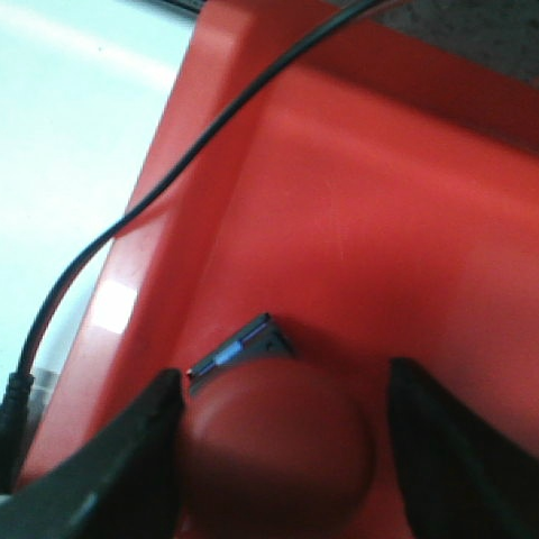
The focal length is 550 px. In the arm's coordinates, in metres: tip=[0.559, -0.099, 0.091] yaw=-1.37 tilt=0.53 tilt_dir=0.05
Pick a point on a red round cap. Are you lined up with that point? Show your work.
Red round cap: pixel (275, 457)
Going straight down, the gripper lands at: (293, 407)
Offset right in the image ≈ -0.006 m
Offset up in the image ≈ -0.007 m
Image right, in the arm's axes = (cos(yaw), sin(yaw)) = (cos(-1.37), sin(-1.37)) = (0.199, -0.980)
Image up, in the arm's axes = (-sin(yaw), cos(yaw)) = (0.980, 0.199)
Move = offset right × image right + offset up × image up = -0.006 × (0.199, -0.980) + (-0.007) × (0.980, 0.199) = (-0.008, 0.004) m
Goal = tip + move = (0.559, -0.099) + (-0.008, 0.004) = (0.551, -0.095) m
Length of the move = √((-0.008)² + 0.004²) = 0.009 m
Lined up (within 0.02 m)? 0.009 < 0.02, so yes
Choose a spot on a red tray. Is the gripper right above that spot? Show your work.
Red tray: pixel (407, 202)
Going straight down, the gripper lands at: (293, 407)
Offset right in the image ≈ 0.046 m
Offset up in the image ≈ 0.059 m
Image right, in the arm's axes = (cos(yaw), sin(yaw)) = (cos(-1.37), sin(-1.37)) = (0.199, -0.980)
Image up, in the arm's axes = (-sin(yaw), cos(yaw)) = (0.980, 0.199)
Move = offset right × image right + offset up × image up = 0.046 × (0.199, -0.980) + 0.059 × (0.980, 0.199) = (0.067, -0.033) m
Goal = tip + move = (0.559, -0.099) + (0.067, -0.033) = (0.626, -0.132) m
Length of the move = √(0.067² + (-0.033)²) = 0.075 m
Lined up (within 0.02 m)? 0.075 ≥ 0.02, so no
